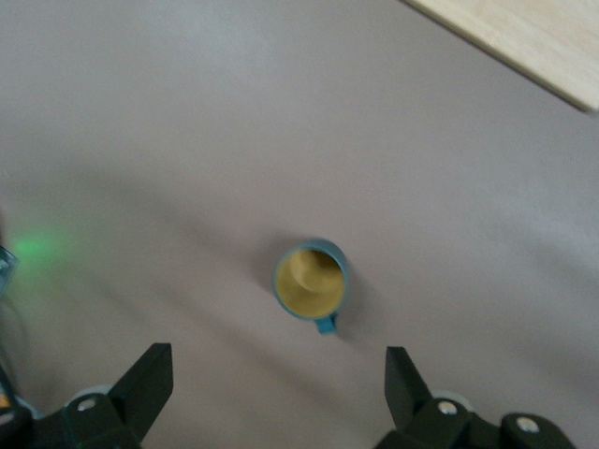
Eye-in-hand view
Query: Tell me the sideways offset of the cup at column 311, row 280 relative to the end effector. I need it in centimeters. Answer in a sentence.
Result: The left/right displacement of the cup at column 311, row 280 relative to the tool tip is 2.1 cm right.
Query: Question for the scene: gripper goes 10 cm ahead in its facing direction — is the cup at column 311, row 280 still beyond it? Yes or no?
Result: yes
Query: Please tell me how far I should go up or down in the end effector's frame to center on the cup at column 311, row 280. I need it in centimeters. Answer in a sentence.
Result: The TCP, moving up or down in the end effector's frame to center on the cup at column 311, row 280, needs to go 3.0 cm down.
